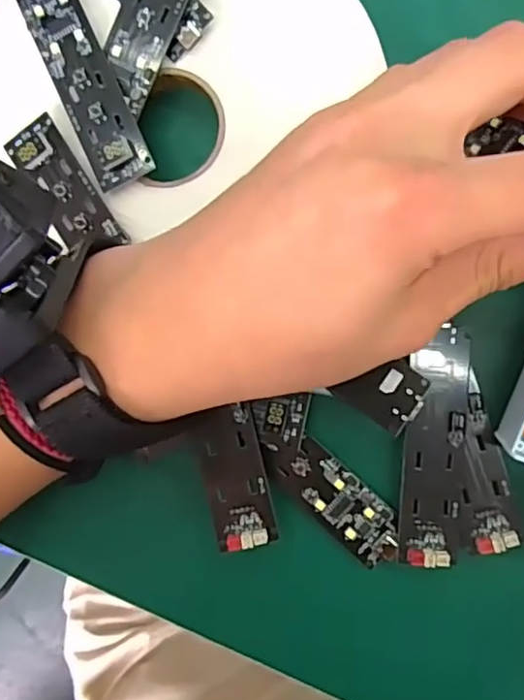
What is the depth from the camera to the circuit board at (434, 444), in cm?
23.4
